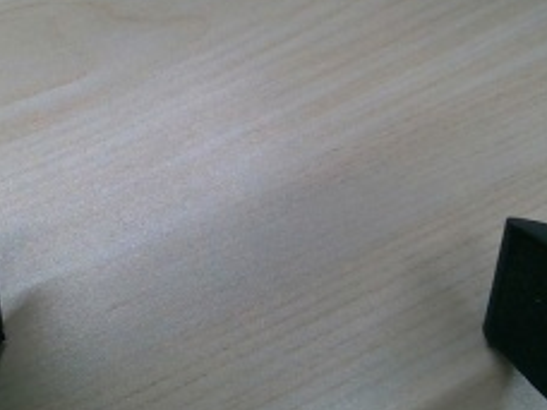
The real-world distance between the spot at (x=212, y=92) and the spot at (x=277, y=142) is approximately 3 centimeters.
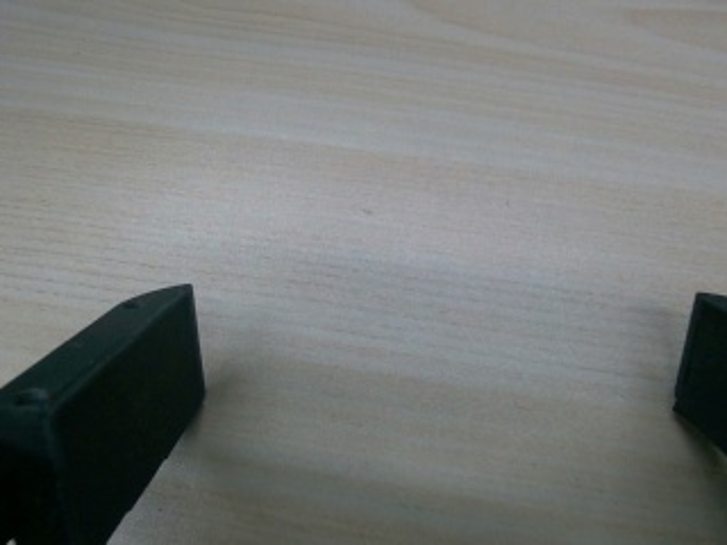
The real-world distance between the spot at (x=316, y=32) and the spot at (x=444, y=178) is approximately 7 centimeters.
